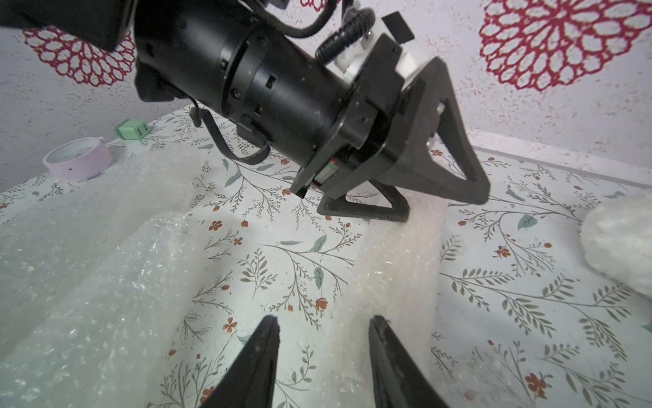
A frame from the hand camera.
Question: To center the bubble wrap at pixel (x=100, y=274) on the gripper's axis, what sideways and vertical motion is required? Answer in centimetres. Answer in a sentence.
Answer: It's 17.1 cm to the left and 3.7 cm down in the gripper's frame.

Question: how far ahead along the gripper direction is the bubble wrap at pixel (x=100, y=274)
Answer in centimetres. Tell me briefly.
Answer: Approx. 6.8 cm.

